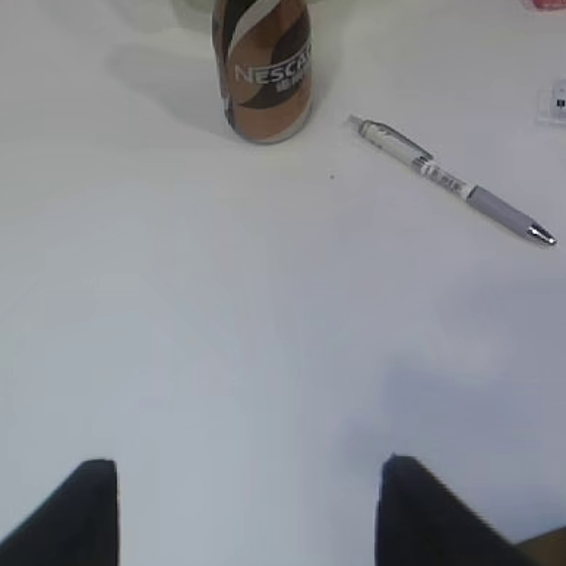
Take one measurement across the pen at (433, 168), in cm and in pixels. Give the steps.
Physical span ~ 14.9 cm
Edge pixels: (352, 117), (554, 245)
Apparent span = sqrt((554 - 352)**2 + (245 - 117)**2) = 239 px
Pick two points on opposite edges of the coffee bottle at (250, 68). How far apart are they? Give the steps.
Physical span ~ 5.5 cm
Edge pixels: (217, 68), (310, 68)
Apparent span = 310 - 217 = 93 px
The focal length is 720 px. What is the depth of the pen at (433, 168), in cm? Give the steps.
Distance from the camera = focal length * physical span / apparent span = 720 * 14.9 / 239 = 44.9 cm
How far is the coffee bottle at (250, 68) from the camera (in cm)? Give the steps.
Distance from the camera = focal length * physical span / apparent span = 720 * 5.5 / 93 = 42.6 cm
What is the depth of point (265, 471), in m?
0.371
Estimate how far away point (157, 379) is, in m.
0.400
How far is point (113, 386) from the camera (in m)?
0.401
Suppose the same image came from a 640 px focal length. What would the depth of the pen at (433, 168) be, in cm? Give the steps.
Distance from the camera = focal length * physical span / apparent span = 640 * 14.9 / 239 = 39.9 cm
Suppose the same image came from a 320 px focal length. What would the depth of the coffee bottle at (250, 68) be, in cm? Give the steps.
Distance from the camera = focal length * physical span / apparent span = 320 * 5.5 / 93 = 18.9 cm
